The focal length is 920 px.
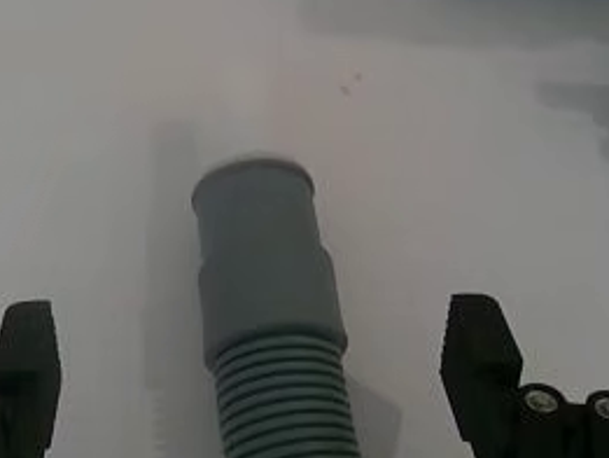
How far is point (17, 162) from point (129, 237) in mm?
27

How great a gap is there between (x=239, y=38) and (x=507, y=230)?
0.237 ft

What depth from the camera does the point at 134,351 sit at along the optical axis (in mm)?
163

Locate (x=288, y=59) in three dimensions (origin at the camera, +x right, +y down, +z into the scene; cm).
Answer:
(-0.4, -3.8, 20.7)

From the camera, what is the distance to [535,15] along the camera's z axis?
23.6 cm

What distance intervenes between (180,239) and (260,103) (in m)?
0.038

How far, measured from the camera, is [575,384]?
180mm

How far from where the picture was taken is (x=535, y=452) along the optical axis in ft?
0.435

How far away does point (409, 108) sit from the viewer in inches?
8.17

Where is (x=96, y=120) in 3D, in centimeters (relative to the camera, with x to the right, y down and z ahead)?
(-4.3, -2.2, 18.6)

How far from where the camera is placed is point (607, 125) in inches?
8.66

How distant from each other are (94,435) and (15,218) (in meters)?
0.045

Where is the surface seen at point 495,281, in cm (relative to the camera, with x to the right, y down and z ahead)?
(3.8, 1.0, 18.8)

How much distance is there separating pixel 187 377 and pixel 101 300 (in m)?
0.021

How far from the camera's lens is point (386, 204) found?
0.192 meters

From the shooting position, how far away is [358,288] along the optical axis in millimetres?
179

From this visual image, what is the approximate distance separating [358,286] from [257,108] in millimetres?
45

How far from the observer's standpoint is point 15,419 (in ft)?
0.449
